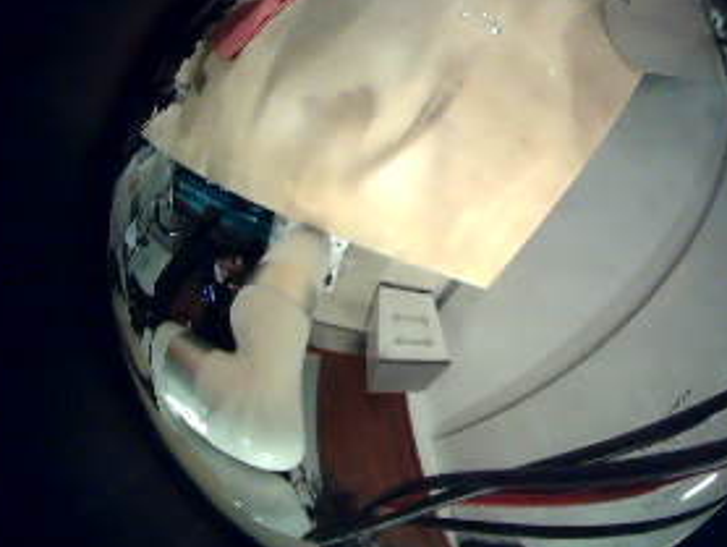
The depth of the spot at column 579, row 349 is 359 mm.
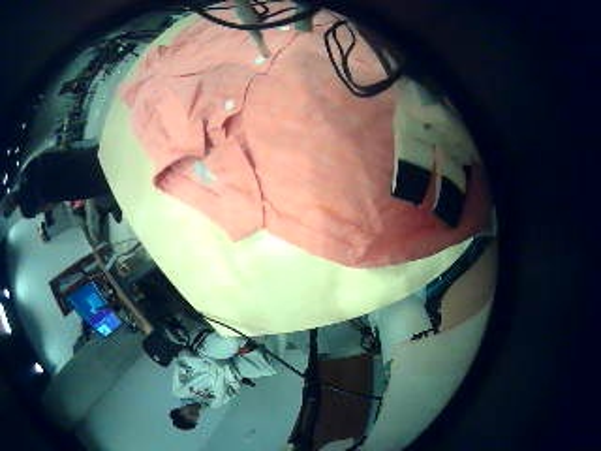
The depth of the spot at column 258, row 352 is 874 mm.
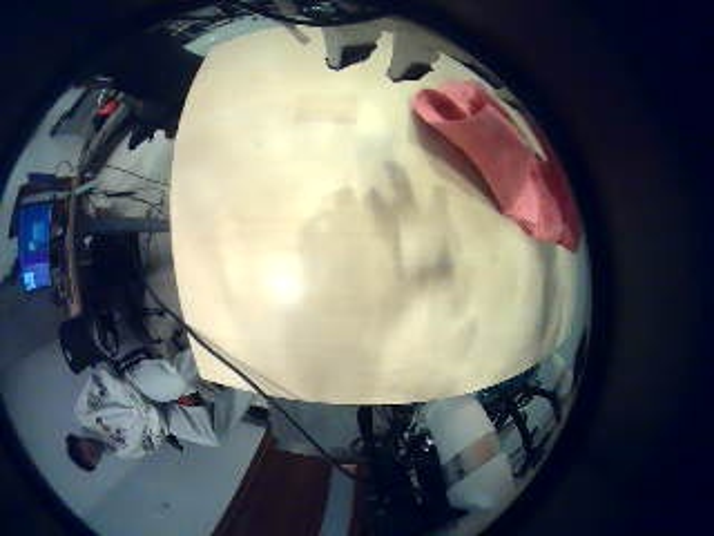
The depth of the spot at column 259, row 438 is 1106 mm.
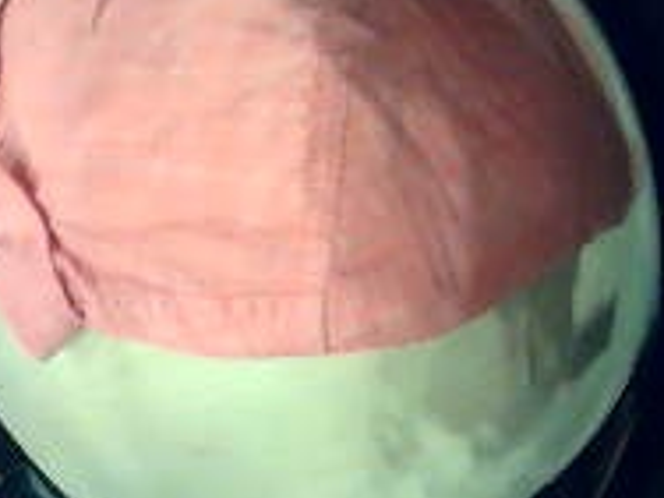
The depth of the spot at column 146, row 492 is 116 mm.
